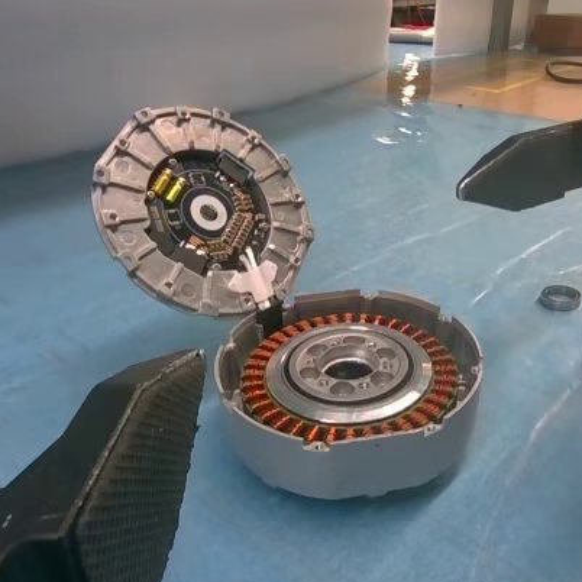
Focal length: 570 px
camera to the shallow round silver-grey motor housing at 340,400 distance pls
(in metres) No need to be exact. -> 0.18
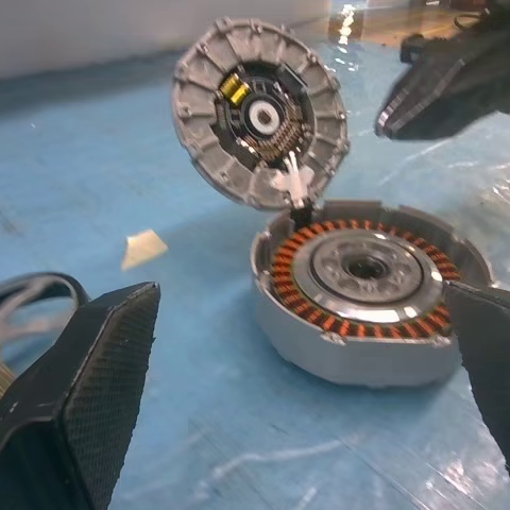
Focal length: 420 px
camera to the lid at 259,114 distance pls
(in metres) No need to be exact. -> 0.19
